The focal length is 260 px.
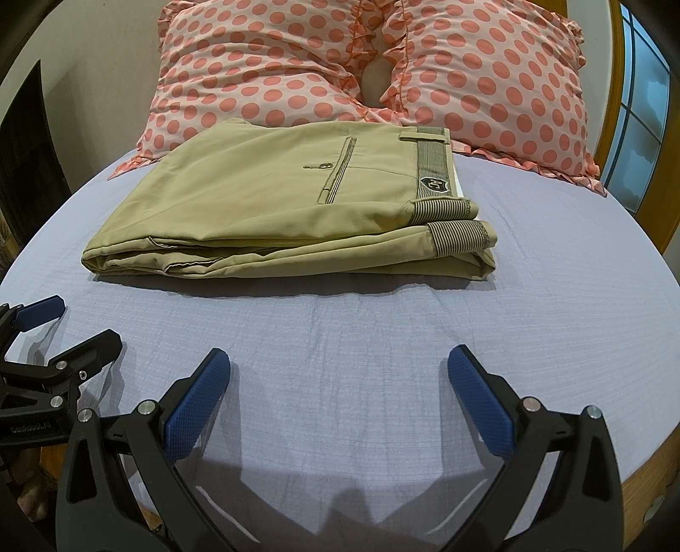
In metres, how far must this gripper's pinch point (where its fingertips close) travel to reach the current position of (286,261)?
0.05

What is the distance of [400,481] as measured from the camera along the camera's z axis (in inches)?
3.01

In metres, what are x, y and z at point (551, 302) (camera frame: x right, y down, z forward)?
(0.143, 0.018, 0.133)

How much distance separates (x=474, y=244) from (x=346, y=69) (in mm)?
465

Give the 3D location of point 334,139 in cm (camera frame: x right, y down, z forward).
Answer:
(-0.6, -14.2, 24.7)

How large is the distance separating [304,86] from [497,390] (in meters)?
0.44

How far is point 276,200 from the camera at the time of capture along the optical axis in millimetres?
166

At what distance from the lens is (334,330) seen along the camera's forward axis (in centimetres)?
12.6

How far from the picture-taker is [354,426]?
93 mm

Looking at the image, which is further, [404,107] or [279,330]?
[404,107]

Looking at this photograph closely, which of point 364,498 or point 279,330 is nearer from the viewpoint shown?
point 364,498

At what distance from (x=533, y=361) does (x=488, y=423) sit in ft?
0.23

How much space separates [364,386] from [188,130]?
0.44m

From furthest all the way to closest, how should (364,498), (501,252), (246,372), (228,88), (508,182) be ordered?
(228,88) → (508,182) → (501,252) → (246,372) → (364,498)

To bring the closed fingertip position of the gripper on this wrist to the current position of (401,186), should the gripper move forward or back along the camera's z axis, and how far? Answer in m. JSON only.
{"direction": "forward", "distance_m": 0.059}

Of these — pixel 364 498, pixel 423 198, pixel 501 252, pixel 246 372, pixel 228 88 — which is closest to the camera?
pixel 364 498

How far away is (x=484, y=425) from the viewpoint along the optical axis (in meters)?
0.07

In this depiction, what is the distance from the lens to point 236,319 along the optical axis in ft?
0.43

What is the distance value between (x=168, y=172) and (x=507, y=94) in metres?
0.45

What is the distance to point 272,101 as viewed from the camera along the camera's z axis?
1.054 feet

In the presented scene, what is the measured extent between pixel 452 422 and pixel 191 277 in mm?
154

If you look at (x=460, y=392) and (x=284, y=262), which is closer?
(x=460, y=392)

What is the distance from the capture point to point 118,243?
132 mm

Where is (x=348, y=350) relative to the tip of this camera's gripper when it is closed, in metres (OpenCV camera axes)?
(0.003, -0.002, -0.011)

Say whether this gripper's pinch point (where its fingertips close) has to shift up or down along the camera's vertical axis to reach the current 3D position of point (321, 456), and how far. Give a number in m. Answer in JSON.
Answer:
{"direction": "down", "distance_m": 0.035}

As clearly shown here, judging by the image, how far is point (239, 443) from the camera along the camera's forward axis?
3.43 inches

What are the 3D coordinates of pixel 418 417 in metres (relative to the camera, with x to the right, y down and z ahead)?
(0.033, 0.060, 0.095)
